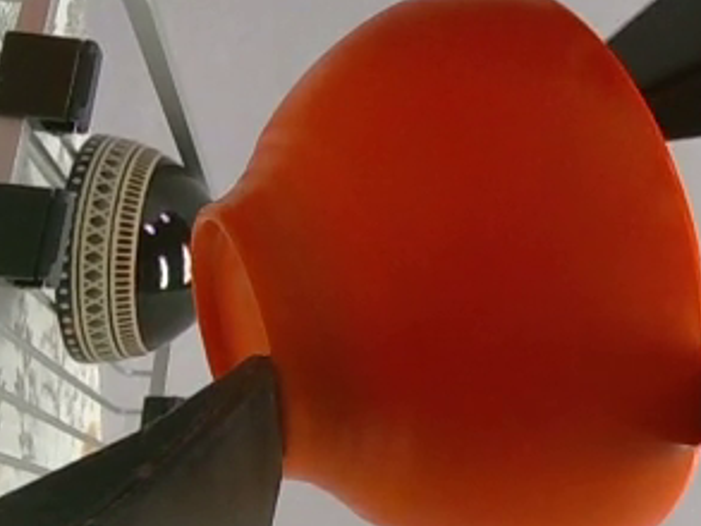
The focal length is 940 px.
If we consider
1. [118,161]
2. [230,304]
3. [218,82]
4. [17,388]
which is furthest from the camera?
[218,82]

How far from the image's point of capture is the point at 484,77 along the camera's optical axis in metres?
0.140

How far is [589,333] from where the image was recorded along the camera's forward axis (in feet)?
0.430

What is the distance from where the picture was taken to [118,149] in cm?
46.0

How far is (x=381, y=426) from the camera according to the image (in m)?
0.140

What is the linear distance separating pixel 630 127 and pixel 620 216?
1.4 cm

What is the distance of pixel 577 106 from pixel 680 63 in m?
0.032

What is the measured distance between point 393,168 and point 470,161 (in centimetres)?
1.2

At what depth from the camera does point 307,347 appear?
14.3 centimetres

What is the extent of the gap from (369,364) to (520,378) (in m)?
0.022

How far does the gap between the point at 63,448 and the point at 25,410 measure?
0.403 ft

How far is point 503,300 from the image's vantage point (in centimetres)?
13.3

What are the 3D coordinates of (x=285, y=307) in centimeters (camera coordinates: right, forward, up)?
(-0.9, 14.4, -0.7)

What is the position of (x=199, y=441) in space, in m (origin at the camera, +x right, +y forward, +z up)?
(-0.016, 0.108, -0.020)

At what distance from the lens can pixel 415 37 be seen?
15.0 cm

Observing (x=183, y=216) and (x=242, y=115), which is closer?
(x=183, y=216)

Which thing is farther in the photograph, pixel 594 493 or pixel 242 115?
pixel 242 115

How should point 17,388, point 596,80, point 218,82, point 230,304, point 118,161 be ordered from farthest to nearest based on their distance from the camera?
point 218,82
point 17,388
point 118,161
point 230,304
point 596,80

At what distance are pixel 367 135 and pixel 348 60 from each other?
0.062 feet

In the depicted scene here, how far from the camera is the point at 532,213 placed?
0.132m

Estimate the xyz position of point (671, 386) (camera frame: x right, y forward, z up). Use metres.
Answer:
(0.047, 0.133, -0.018)

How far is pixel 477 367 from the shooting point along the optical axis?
134mm

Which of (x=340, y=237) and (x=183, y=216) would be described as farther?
(x=183, y=216)
